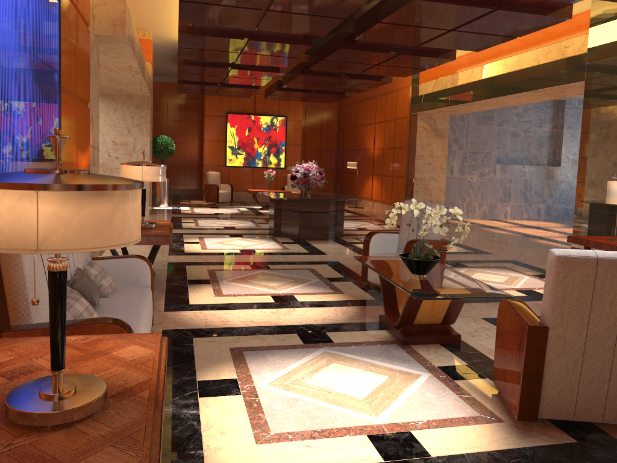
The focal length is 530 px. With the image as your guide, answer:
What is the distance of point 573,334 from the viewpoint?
2689mm

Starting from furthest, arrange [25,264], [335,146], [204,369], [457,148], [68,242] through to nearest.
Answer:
[335,146], [457,148], [204,369], [25,264], [68,242]

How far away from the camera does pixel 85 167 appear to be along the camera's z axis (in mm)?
5477

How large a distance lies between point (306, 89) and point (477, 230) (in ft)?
20.0

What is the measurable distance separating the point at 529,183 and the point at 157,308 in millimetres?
12777

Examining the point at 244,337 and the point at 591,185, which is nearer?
the point at 244,337

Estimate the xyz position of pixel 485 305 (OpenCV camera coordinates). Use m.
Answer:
(1.77, 0.95, 5.33)

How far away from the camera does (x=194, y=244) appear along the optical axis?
331 inches

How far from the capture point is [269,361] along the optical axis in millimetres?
3607

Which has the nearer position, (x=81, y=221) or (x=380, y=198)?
(x=81, y=221)

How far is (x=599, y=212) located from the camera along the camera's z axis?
7708 mm

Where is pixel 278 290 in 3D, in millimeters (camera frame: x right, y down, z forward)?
(-314, 844, 5623)

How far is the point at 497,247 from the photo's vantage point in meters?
9.39

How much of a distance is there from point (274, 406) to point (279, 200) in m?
6.74

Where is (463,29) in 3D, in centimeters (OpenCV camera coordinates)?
(216, -251, 742)

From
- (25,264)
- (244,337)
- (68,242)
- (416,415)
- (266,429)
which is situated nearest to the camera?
(68,242)

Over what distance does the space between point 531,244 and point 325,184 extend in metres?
11.3

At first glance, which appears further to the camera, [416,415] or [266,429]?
[416,415]

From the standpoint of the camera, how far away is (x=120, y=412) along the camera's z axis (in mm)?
1545

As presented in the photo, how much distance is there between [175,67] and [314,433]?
15.7 m

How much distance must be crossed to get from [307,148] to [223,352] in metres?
16.8

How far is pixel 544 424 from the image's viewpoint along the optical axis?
2862 mm

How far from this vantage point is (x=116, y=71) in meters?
8.83
